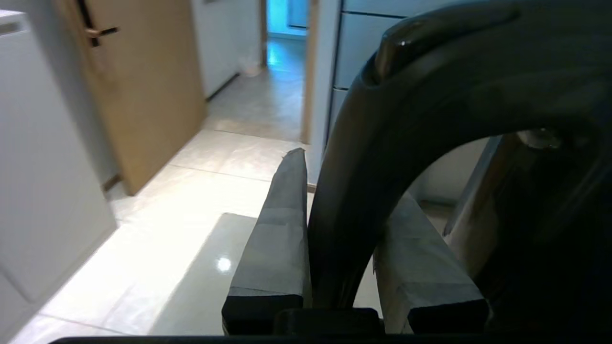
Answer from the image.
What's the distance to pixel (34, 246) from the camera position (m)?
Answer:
Approx. 1.32 m
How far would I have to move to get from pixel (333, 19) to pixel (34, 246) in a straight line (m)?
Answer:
Approx. 1.71 m
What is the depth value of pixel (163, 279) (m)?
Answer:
Approx. 1.57 m
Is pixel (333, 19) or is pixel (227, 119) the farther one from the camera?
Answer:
Pixel (227, 119)
